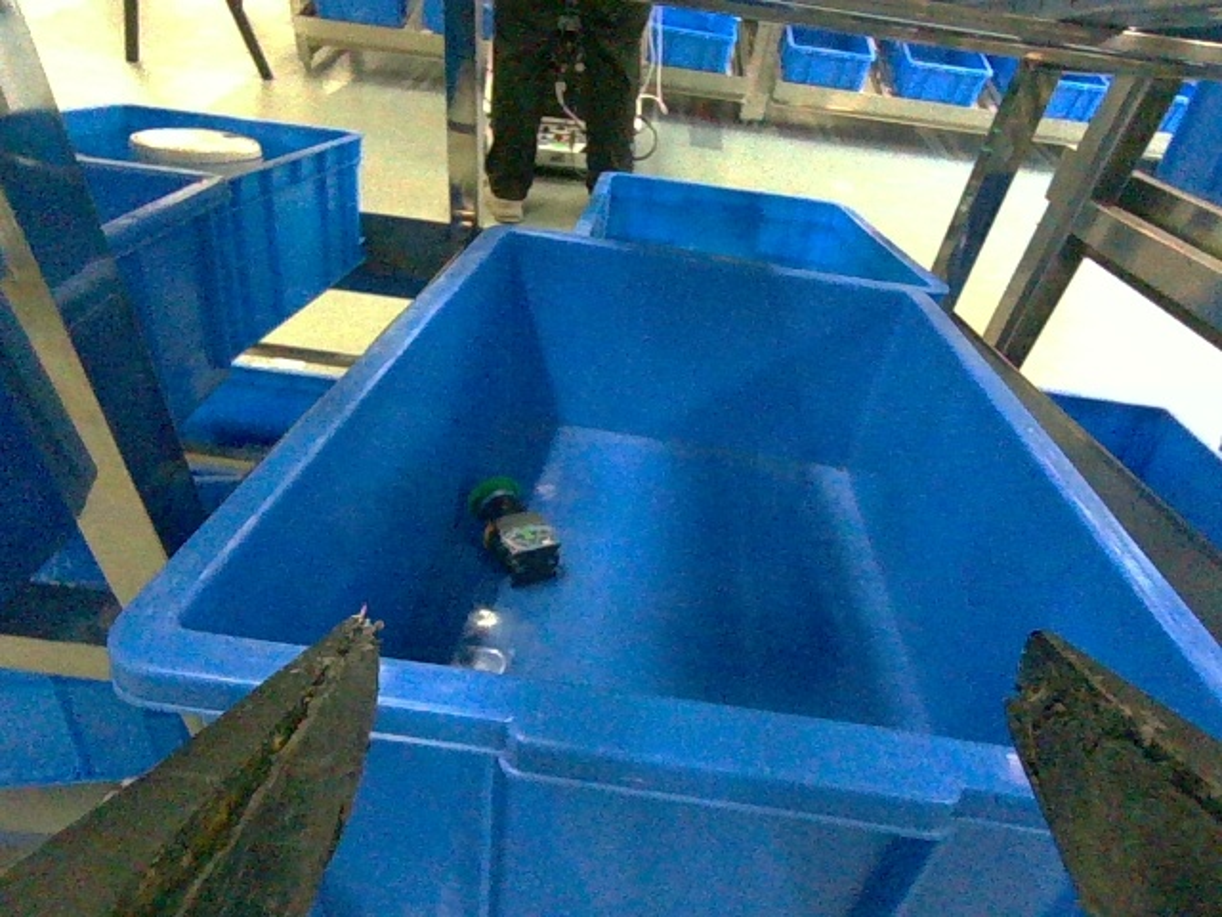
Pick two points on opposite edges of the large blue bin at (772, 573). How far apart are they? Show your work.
Real size ~ 35.8 cm
Endpoints: (161, 573), (1158, 573)
Size in pixels = 1158 - 161 = 997 px
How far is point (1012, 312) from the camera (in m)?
1.01
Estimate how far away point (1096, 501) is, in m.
0.34
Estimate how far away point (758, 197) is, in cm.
100.1
